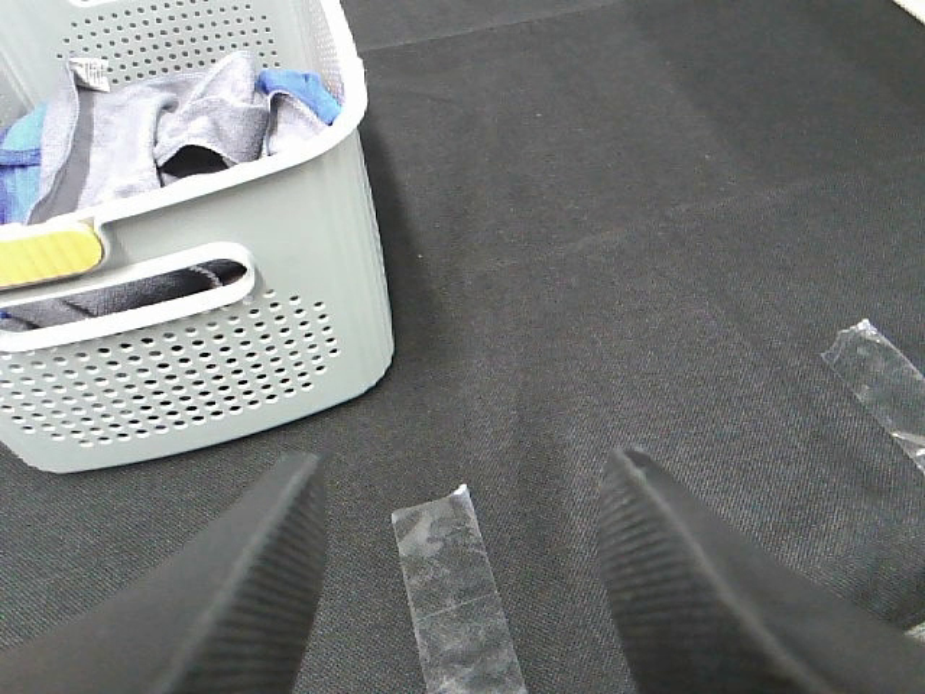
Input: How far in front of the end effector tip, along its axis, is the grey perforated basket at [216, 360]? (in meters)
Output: Still 0.236m.
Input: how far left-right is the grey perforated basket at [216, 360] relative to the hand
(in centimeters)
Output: That's 12.2cm to the left.
